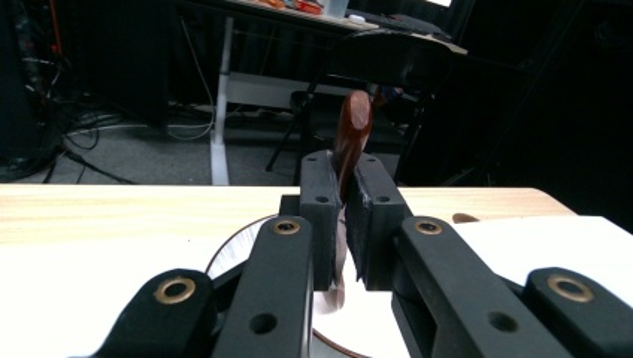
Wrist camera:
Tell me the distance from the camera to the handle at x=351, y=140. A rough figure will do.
~9 centimeters

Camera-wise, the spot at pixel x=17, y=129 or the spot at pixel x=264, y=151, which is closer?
The spot at pixel x=17, y=129

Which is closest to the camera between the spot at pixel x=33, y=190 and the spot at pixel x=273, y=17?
The spot at pixel x=33, y=190

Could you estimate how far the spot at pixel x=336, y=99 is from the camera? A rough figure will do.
~133 centimeters

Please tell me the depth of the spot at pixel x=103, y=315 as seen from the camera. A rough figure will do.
~20 centimeters

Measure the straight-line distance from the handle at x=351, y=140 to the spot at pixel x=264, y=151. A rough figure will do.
~162 centimeters

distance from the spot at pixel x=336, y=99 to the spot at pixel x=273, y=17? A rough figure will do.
~54 centimeters

